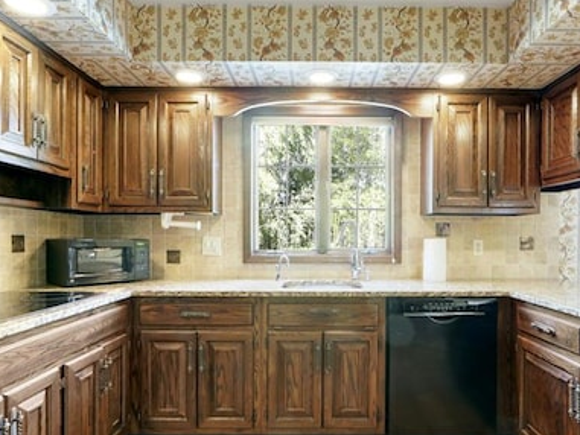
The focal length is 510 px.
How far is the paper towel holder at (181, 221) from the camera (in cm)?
331.2
